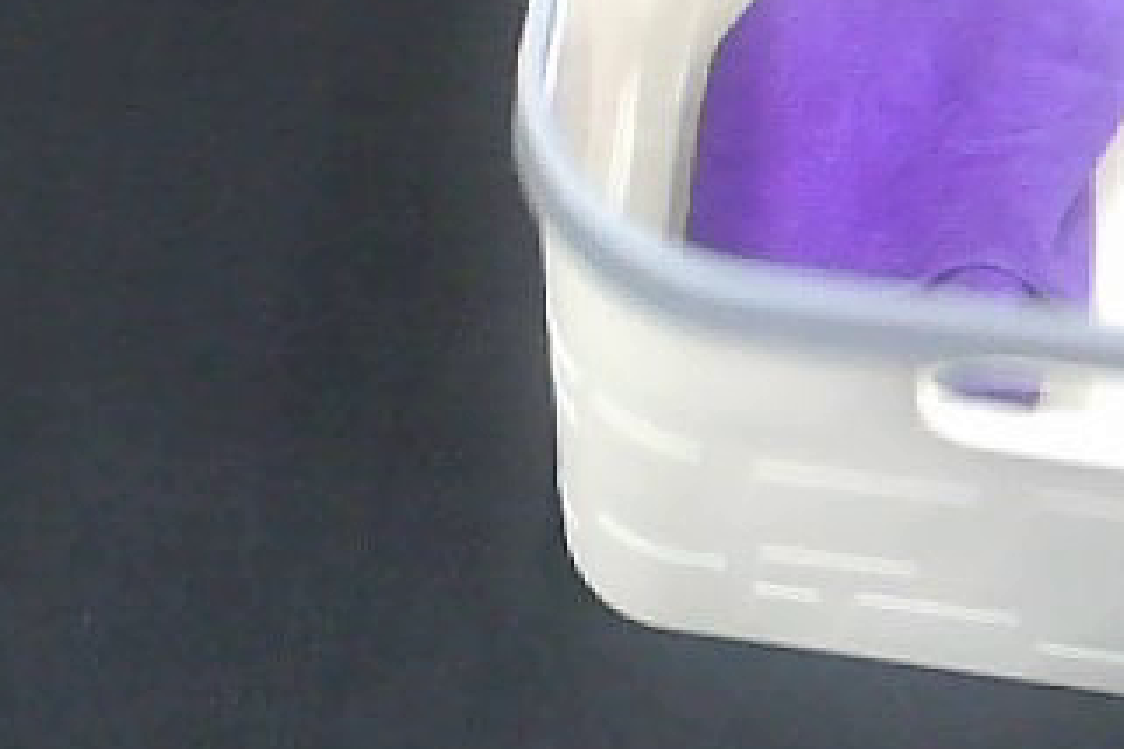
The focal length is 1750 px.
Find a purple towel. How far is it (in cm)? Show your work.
Location: (919, 96)
Edges: (711, 68), (1117, 119)
Size in pixels = √((1117 − 711)² + (119 − 68)²) = 409 px
Real size ≈ 11.8 cm
Depth = focal length × real size / size in pixels = 1750 × 11.8 / 409 = 50.5 cm
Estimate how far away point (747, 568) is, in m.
0.420
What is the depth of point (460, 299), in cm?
52.3
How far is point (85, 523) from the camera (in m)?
0.492
